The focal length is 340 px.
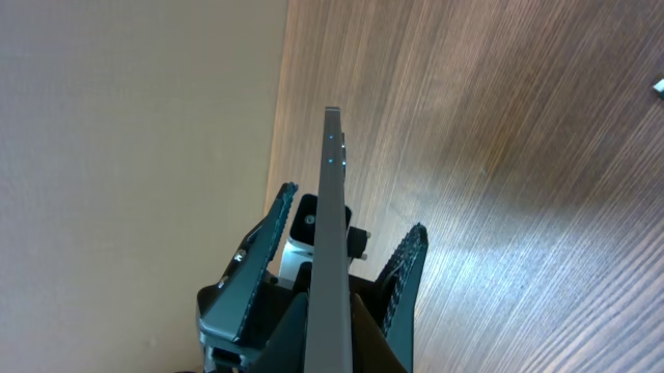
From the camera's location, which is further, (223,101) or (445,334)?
(223,101)

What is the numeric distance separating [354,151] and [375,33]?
0.522 feet

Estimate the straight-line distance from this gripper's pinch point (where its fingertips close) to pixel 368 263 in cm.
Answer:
43.5

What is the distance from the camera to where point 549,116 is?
0.30 meters

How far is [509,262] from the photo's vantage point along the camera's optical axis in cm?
35.2

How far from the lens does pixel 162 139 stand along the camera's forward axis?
509mm

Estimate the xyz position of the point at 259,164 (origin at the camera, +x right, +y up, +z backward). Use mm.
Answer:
(-134, 42, -655)

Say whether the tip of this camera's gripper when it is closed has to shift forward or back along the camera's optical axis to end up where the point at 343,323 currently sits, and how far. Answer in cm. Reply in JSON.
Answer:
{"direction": "back", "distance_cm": 2.2}

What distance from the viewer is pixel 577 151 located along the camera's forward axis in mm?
287

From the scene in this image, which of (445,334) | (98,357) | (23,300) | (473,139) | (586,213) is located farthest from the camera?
(98,357)

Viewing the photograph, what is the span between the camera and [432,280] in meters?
0.43

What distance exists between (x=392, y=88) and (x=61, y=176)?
0.45m

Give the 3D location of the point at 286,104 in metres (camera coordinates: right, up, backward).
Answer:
(-0.073, 0.143, -0.589)

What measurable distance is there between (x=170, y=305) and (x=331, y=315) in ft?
2.37

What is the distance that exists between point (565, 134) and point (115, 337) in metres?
0.78

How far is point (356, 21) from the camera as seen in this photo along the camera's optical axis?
1.431ft

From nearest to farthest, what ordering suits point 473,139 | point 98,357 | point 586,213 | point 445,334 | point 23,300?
1. point 586,213
2. point 473,139
3. point 445,334
4. point 23,300
5. point 98,357

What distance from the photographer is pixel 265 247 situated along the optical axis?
6.22 inches

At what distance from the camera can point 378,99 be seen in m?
0.44

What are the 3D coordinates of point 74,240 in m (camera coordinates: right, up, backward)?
(-0.378, -0.082, -0.495)

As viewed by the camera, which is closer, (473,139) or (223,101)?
(473,139)

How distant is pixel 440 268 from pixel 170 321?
0.58 metres

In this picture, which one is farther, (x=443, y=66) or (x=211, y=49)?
(x=211, y=49)

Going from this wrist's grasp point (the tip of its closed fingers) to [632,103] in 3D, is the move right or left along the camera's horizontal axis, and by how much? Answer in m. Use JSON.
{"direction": "right", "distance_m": 0.233}

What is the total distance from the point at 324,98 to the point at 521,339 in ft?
1.31

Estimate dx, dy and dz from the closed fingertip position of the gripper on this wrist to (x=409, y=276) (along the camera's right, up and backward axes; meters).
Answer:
(0.038, -0.008, -0.063)

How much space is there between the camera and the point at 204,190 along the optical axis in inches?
23.74
